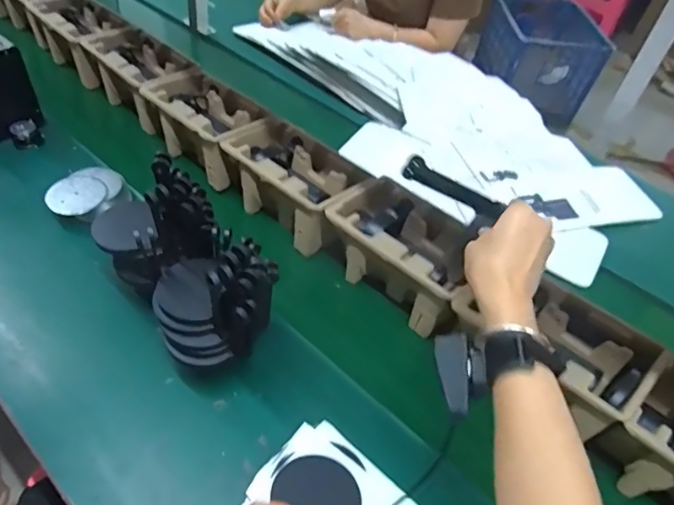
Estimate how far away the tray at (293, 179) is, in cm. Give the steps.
Opposite edges: (221, 147), (329, 227)
Physical size ≈ 22.4 cm
Size in the image = √((329 − 221)² + (227 − 147)²) = 134 px
Focal length ≈ 480 px
Depth = focal length × physical size / size in the image = 480 × 22.4 / 134 = 80.2 cm
